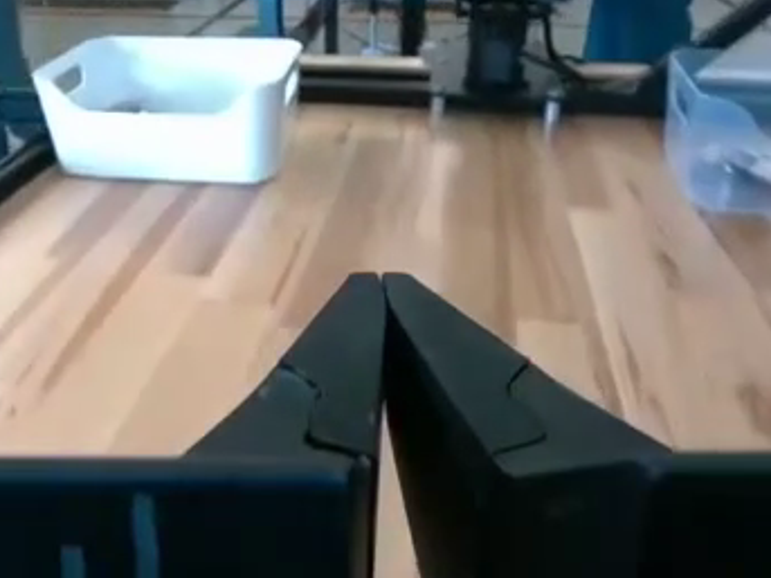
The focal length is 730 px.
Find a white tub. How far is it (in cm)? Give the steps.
Pixel: (158, 136)
Endpoints: (41, 110), (286, 110)
Size in the image = 286 − 41 = 245 px
Physical size ≈ 18.8 cm
Distance from the camera = focal length × physical size / size in the image = 730 × 18.8 / 245 = 56.0 cm
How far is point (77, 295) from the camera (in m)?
0.423
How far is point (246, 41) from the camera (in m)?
0.638
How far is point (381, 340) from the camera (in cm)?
8.0
